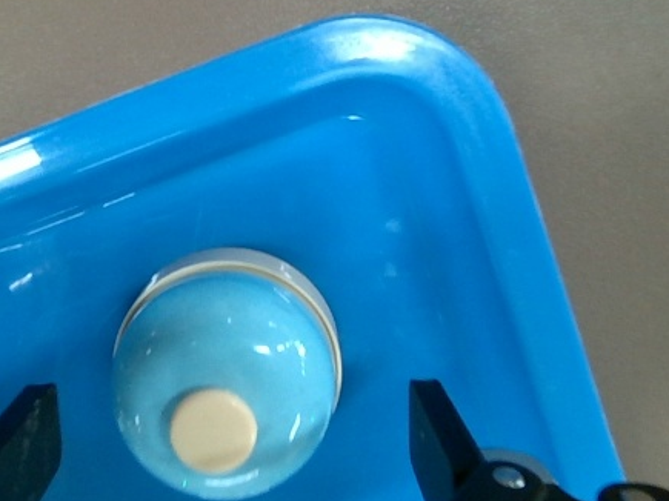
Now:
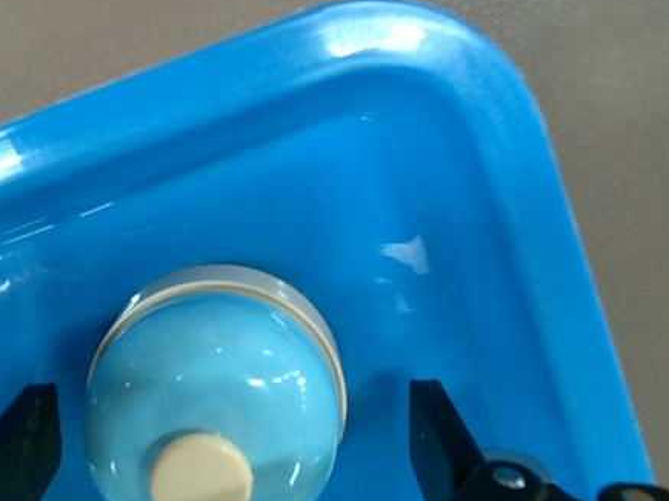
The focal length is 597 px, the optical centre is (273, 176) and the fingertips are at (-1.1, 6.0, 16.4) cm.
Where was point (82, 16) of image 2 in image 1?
[108, 28]
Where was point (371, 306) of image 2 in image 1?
[363, 287]
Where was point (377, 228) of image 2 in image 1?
[368, 217]
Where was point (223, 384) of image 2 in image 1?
[232, 348]
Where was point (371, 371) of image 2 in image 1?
[364, 344]
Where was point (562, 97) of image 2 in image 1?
[536, 99]
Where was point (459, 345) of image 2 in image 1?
[441, 323]
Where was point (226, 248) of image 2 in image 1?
[236, 233]
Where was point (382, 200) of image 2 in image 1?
[372, 192]
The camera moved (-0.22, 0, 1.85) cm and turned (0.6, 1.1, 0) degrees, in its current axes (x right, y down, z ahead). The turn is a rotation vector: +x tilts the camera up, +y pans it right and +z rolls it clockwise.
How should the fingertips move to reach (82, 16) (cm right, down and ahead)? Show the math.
In image 1: (108, 28)
Lens distortion: small
Without the rotation = (108, 28) rotated by (-0.6, -1.1, 0) degrees = (96, 34)
Shift in y = 34 - 16 = 18 px
Pixels from centre = 34 - 176 = -142 px
Depth = (focal length · move down - pixels from centre · move ahead) / shift = (597 · 0 - (-142) · 1.85) / 18 = (0 - (-262.7)) / 18 = 262.7 / 18 = 14.6 cm
Right of the camera = (x - centre x) · depth / focal length = (82 - 273) · 14.6 / 597 = -4.7 cm
Down from the camera = (y - centre y) · depth / focal length = (16 - 176) · 14.6 / 597 = -3.9 cm
Offset = (right, down, depth) - fingertips = (-4.7, -3.9, 14.6) - (-1.1, 6.0, 16.4) = (-3.6, -9.9, -1.8) cm
Between the fingers? no
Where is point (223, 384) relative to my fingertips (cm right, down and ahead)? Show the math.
In image 1: (232, 348)
Lens distortion: small
Without the rotation = (232, 348) rotated by (-0.6, -1.1, 0) degrees = (220, 355)
Shift in y = 355 - 384 = -29 px
Pixels from centre = 355 - 176 = 179 px
Depth = (focal length · move down - pixels from centre · move ahead) / shift = (597 · 0 - 179 · 1.85) / (-29) = (0 - 331.15) / (-29) = -331.15 / (-29) = 11.4 cm
Right of the camera = (x - centre x) · depth / focal length = (223 - 273) · 11.4 / 597 = -1.0 cm
Down from the camera = (y - centre y) · depth / focal length = (384 - 176) · 11.4 / 597 = 4.0 cm
Offset = (right, down, depth) - fingertips = (-1.0, 4.0, 11.4) - (-1.1, 6.0, 16.4) = (0.1, -2.0, -5.0) cm
Between the fingers? no
